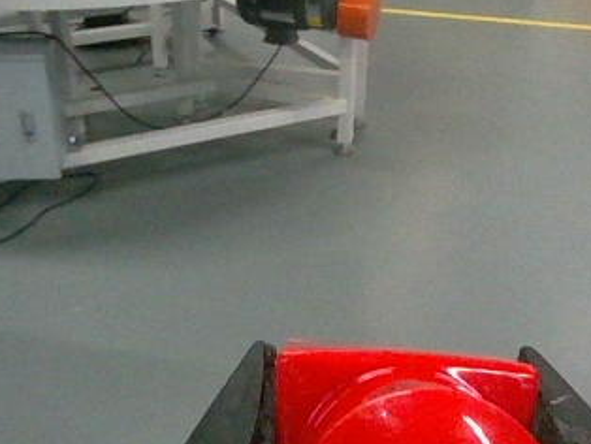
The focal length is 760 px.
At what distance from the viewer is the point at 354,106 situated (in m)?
2.383

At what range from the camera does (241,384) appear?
0.285 ft

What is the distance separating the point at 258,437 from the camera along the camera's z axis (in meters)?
0.080

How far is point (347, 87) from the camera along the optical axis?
228.9 cm

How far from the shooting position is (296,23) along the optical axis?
6.725 feet

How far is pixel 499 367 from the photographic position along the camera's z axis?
0.086 meters

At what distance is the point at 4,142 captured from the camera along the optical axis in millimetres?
1814

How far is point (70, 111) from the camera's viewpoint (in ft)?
7.401

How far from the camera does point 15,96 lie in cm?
175.4
